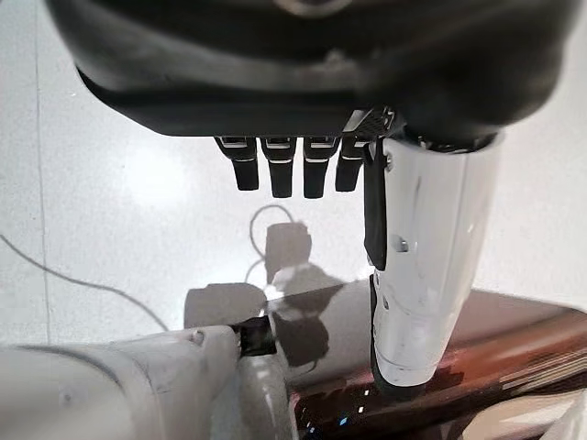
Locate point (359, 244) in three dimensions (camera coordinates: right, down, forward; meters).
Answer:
(0.113, 0.057, 0.583)

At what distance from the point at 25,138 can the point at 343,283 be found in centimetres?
67.3

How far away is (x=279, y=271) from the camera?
55.4 centimetres

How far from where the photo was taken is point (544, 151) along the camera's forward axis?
67.7 cm

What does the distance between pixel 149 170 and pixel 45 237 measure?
0.21 metres

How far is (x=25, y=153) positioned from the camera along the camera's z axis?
56.7 cm

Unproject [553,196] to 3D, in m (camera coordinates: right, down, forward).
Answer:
(0.554, -0.041, 0.652)

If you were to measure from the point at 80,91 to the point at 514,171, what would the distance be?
3.075 feet

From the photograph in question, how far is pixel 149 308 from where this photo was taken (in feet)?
1.69

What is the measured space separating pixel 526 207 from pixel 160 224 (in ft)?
2.48

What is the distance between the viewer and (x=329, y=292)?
543 millimetres

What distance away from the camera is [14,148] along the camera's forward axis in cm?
56.7

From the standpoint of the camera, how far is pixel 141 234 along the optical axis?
0.55 meters

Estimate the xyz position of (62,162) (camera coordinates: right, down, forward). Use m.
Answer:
(-0.457, -0.101, 0.569)

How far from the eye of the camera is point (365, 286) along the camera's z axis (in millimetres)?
550

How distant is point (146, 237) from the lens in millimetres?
547

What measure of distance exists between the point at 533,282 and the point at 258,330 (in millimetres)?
555

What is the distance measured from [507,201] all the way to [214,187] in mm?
620
